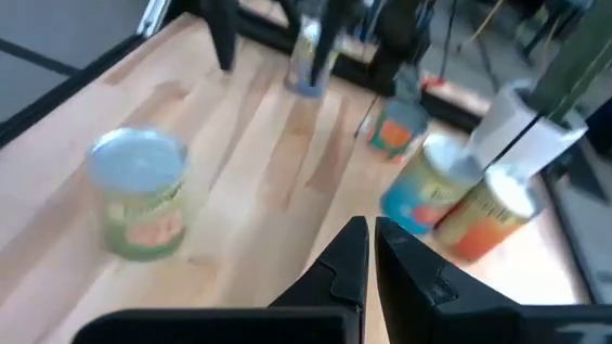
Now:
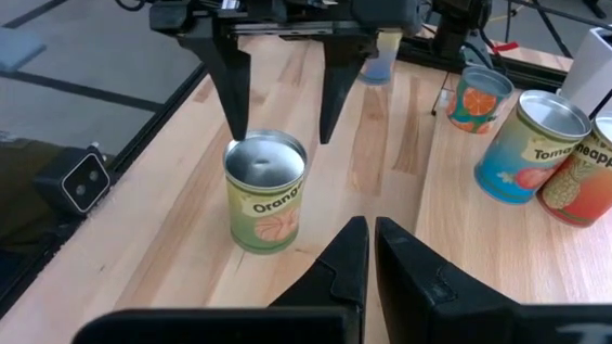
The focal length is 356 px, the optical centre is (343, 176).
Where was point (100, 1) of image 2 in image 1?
out of view
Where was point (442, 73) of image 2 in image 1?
[371, 96]
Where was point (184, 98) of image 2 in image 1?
[94, 76]
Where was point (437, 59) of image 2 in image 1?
[370, 81]
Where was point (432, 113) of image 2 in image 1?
[355, 135]
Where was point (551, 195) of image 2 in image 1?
[444, 233]
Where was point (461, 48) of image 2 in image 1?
[394, 77]
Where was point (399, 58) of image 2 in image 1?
[334, 73]
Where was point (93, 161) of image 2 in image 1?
out of view
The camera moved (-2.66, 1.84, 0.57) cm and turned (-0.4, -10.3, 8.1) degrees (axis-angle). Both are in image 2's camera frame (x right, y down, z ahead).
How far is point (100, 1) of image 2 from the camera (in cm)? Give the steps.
Match in image 1: out of view, so can't triangulate
Depth ≈ 221.0 cm
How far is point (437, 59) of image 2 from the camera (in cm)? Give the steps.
Match in image 1: (370, 81)
Lens distortion: small
With the camera's turn undone = (370, 81) rotated by (0.4, 10.3, -8.1) degrees = (421, 68)
Parallax in x = 421 - 437 = -16 px
Pixels from centre = 421 - 343 = 78 px
Depth = (focal length · move right - pixels from centre · move ahead) / parallax = (356 · (-2.66) - 78 · 0.57) / (-16) = (-946.96 - 44.46) / (-16) = -991.42 / (-16) = 62.0 cm
